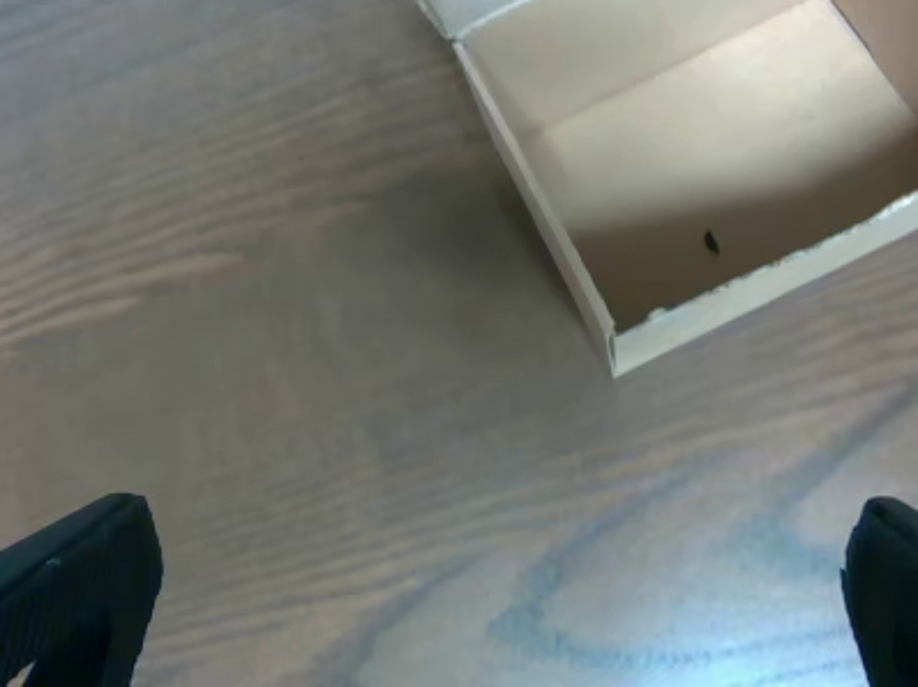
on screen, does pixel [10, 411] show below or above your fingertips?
Above.
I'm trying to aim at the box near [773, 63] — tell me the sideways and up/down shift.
Right by 5.6 in and up by 0.0 in.
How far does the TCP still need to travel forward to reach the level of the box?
Approx. 12.4 in.
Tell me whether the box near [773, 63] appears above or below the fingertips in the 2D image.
Above.
